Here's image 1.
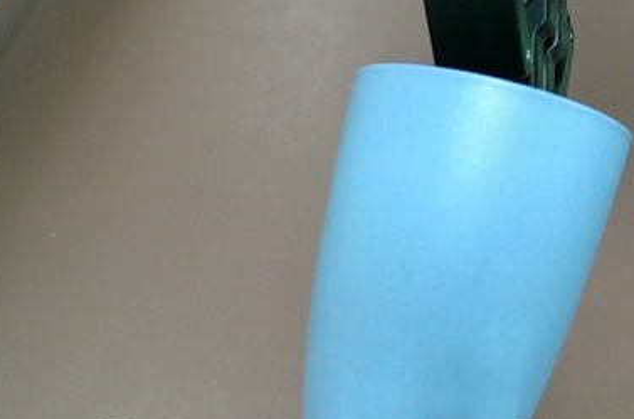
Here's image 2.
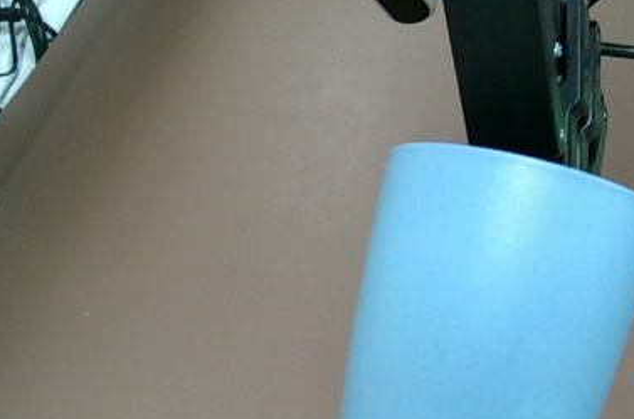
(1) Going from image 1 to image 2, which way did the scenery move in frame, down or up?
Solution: down
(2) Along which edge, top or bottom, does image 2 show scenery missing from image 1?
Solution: top
